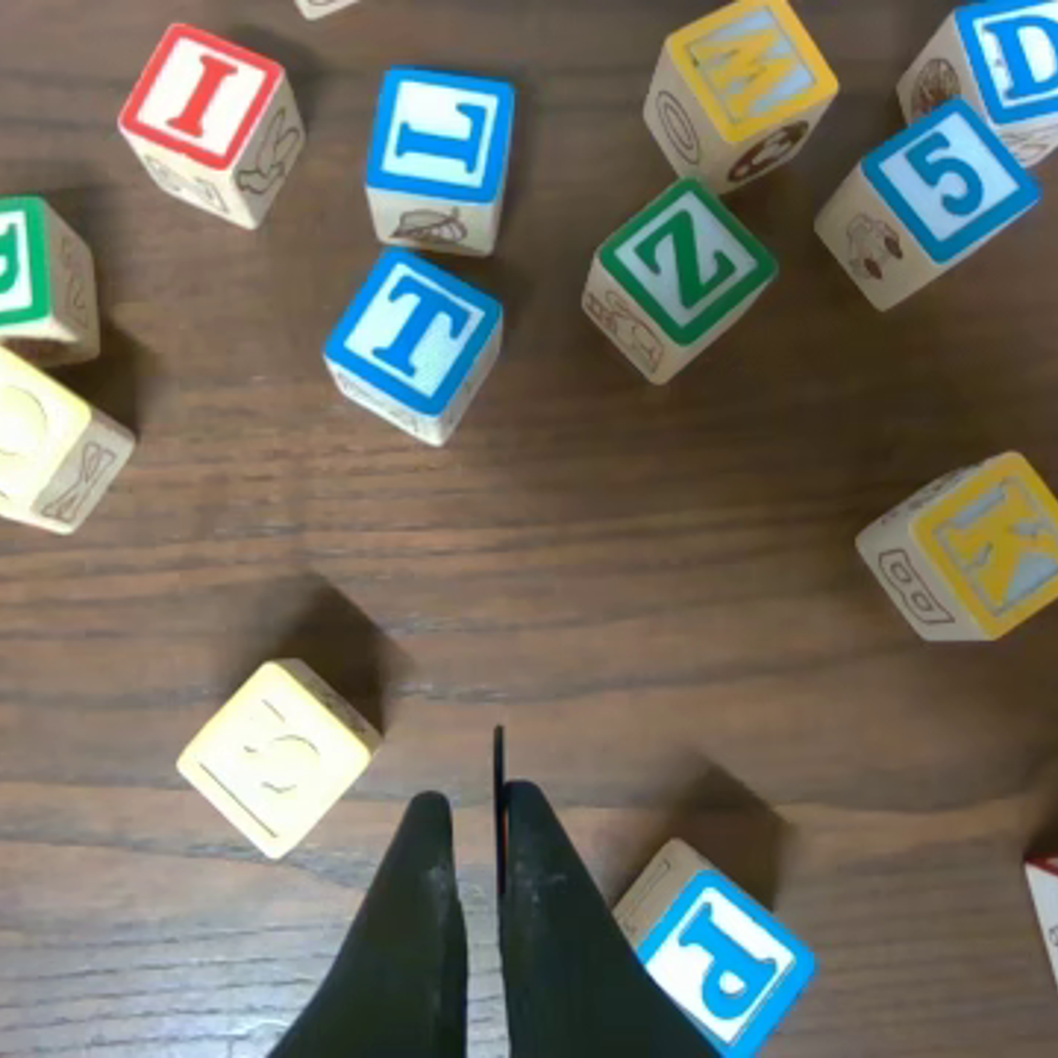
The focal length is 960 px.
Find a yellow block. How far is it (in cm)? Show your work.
Location: (1000, 539)
Endpoints: (961, 484), (1046, 603)
Apparent size = √((1046 - 961)² + (603 - 484)²) = 146 px
Real size ≈ 3.0 cm
Distance from the camera = focal length · real size / apparent size = 960 · 3.0 / 146 = 19.7 cm
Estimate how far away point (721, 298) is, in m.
0.207
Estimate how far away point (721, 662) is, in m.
0.227
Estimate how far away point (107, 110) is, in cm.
24.9
